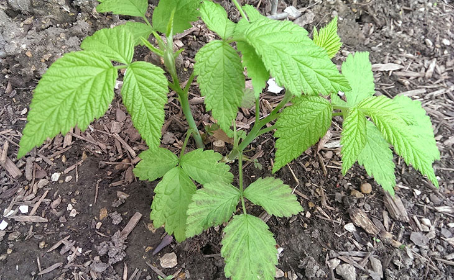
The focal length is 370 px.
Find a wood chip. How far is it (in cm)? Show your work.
Position in the image: (29, 219)
Edges: (8, 217), (48, 220)
Size in pixels = sqrt((48 - 8)**2 + (220 - 217)**2) = 40 px
Physical size ~ 3.3 cm
Distance from the camera = focal length * physical size / size in pixels = 370 * 3.3 / 40 = 30.5 cm
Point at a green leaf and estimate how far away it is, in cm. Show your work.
Position in the image: (68, 97)
Edges: (17, 155), (107, 58)
Size in pixels = sqrt((107 - 17)**2 + (155 - 58)**2) = 132 px
Physical size ~ 7.4 cm
Distance from the camera = focal length * physical size / size in pixels = 370 * 7.4 / 132 = 20.7 cm
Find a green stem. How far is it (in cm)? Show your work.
Position in the image: (241, 180)
Edges: (239, 152), (243, 212)
Size in pixels = sqrt((243 - 239)**2 + (212 - 152)**2) = 60 px
Physical size ~ 4.8 cm
Distance from the camera = focal length * physical size / size in pixels = 370 * 4.8 / 60 = 29.6 cm
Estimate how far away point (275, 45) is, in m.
0.23
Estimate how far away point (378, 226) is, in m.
0.34
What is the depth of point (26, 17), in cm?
36.7
